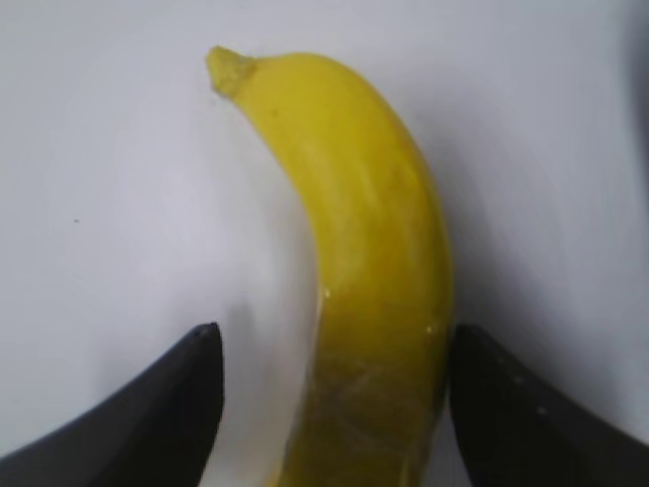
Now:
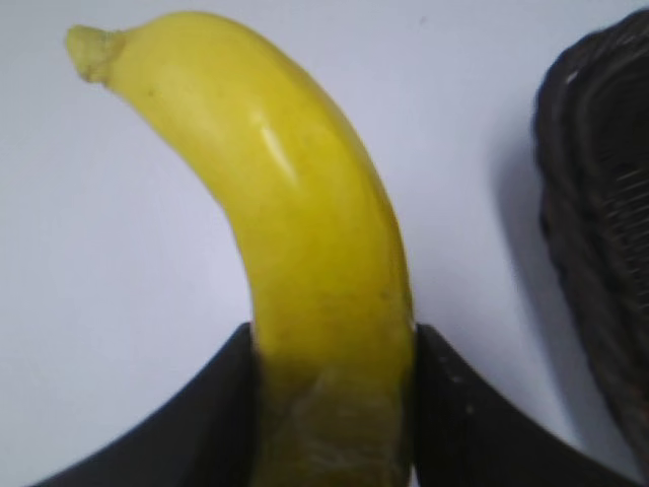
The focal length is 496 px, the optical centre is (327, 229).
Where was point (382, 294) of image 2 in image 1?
moved
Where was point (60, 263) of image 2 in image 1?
out of view
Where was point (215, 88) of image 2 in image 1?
moved
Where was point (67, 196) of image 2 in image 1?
out of view
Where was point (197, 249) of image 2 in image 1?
[72, 105]
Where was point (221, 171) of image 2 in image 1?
moved
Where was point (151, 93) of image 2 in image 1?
moved
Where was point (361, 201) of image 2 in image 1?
moved
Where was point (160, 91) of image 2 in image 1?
moved
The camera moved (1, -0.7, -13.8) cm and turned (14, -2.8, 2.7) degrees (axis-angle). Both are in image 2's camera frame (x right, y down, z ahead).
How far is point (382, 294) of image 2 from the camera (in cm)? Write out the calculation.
In image 1: it moved, so can't triangulate
Depth ≈ 9.1 cm
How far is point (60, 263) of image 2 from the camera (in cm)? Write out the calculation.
In image 1: out of view, so can't triangulate
Depth ≈ 28.7 cm
